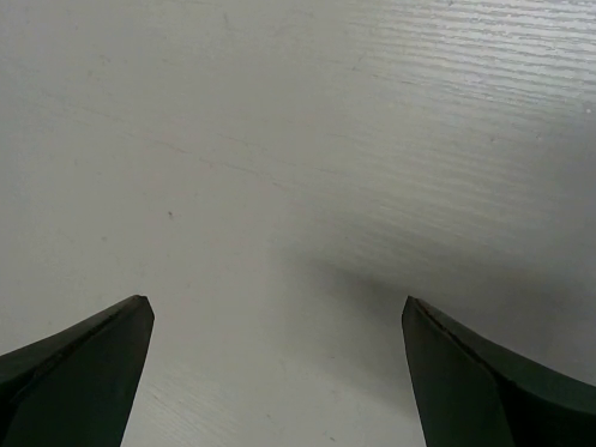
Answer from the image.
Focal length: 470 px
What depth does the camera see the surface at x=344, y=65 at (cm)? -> 21 cm
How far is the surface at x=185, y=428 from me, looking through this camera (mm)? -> 329 mm
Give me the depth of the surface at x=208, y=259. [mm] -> 281 mm
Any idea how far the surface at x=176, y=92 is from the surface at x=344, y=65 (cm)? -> 10 cm
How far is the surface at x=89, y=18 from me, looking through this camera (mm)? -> 288 mm
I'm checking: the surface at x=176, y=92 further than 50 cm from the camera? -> No
